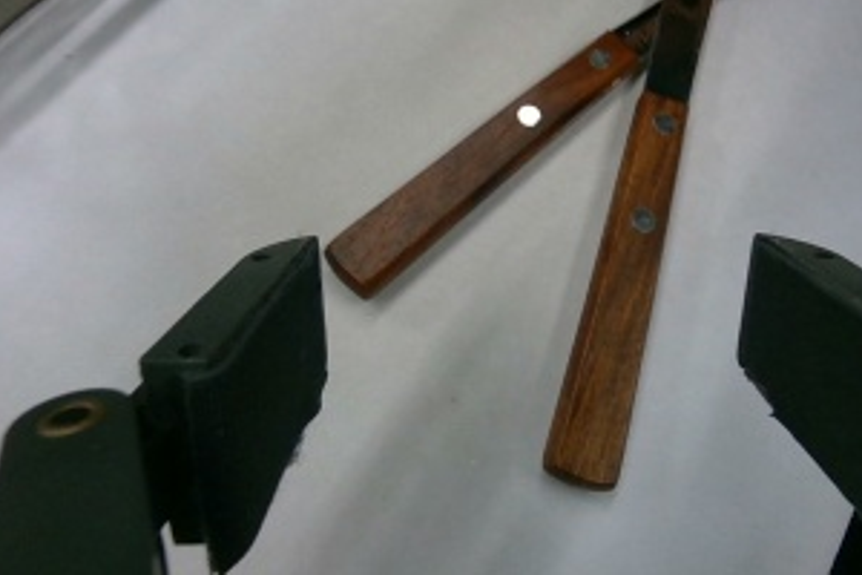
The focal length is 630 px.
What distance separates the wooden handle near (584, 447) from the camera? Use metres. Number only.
0.132
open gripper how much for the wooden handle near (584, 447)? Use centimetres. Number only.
1.5
